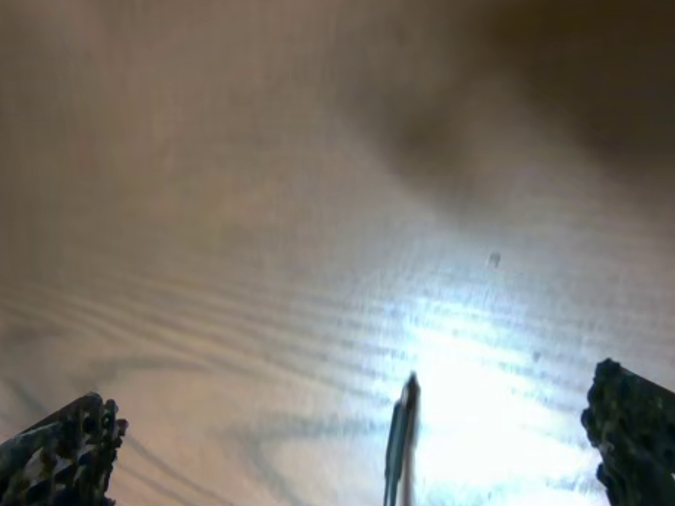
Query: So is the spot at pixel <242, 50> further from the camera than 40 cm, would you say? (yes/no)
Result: No.
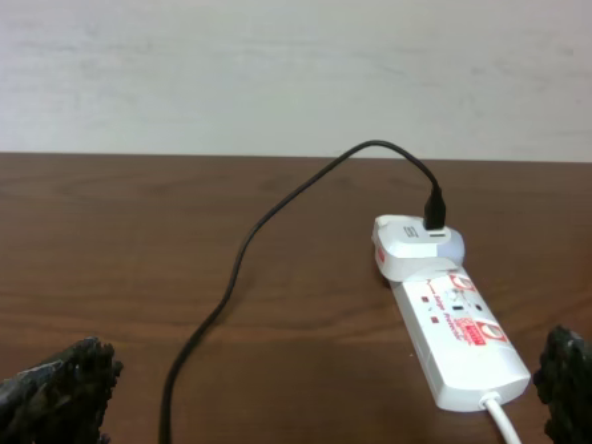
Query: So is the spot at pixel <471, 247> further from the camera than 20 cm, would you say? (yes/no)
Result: Yes.
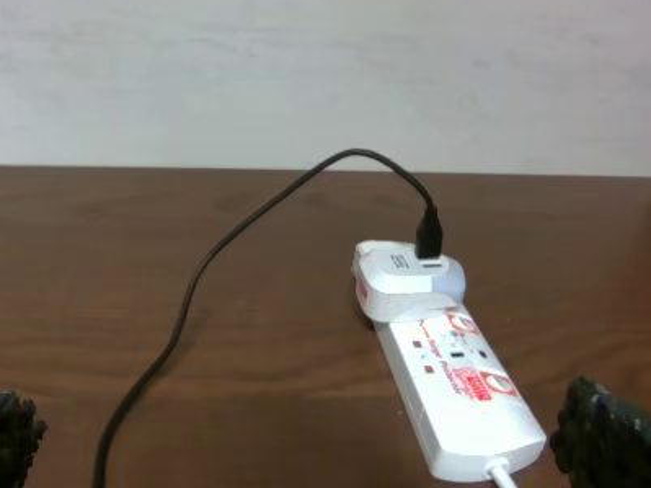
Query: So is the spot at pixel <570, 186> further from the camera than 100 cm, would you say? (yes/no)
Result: No.
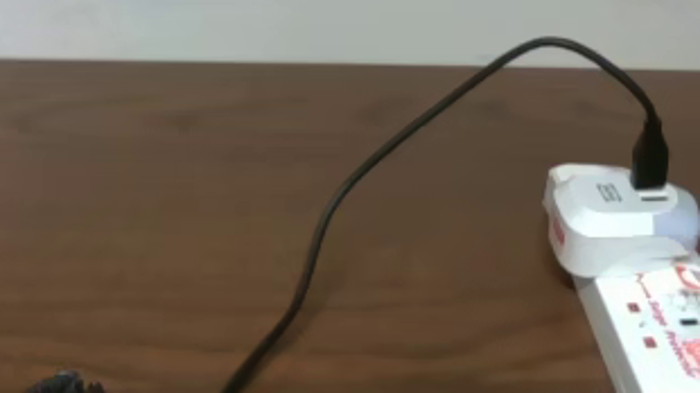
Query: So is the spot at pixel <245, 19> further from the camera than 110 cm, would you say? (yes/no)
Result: No.
